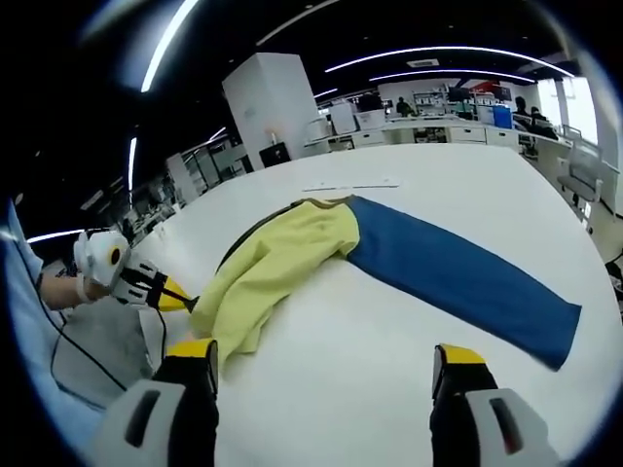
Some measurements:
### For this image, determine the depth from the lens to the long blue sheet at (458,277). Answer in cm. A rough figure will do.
19 cm.

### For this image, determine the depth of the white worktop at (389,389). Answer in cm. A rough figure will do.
13 cm.

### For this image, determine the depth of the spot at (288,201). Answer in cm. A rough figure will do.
56 cm.

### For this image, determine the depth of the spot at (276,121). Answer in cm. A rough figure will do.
238 cm.

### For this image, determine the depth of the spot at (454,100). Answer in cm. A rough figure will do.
359 cm.

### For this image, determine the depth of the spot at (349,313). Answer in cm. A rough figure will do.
20 cm.

